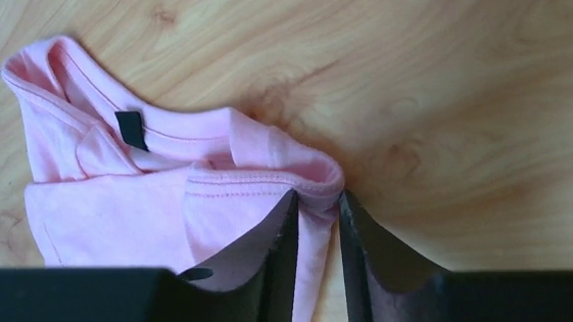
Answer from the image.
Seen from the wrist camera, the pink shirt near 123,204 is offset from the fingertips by 0.107m left.
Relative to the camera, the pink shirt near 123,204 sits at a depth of 0.213m.
